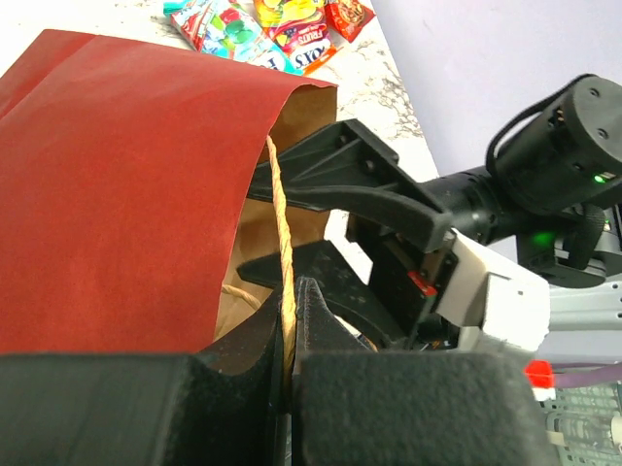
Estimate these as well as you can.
<question>Is the camera more than 33cm away from the surface at x=507, y=31? (yes/no)</question>
<answer>yes</answer>
<question>Is the distance from the camera to the surface at x=424, y=49 smaller than the distance from the camera to the surface at x=190, y=29? (yes/no)</question>
<answer>no</answer>
<question>Report the depth value at the surface at x=398, y=85. Tell me briefly.</question>
<answer>80.8cm, roughly.</answer>
<question>I'm trying to figure out if the surface at x=48, y=162 or the surface at x=27, y=300 is closer to the camera. Which? Tell me briefly.</question>
<answer>It's the surface at x=27, y=300.</answer>
<question>Range to the surface at x=444, y=181? Tell me briefly.</question>
<answer>Estimated at 24.7cm.</answer>
<question>how far is it the surface at x=444, y=181 to the surface at x=27, y=300
Tell me briefly.</question>
<answer>Just about 23.1cm.</answer>
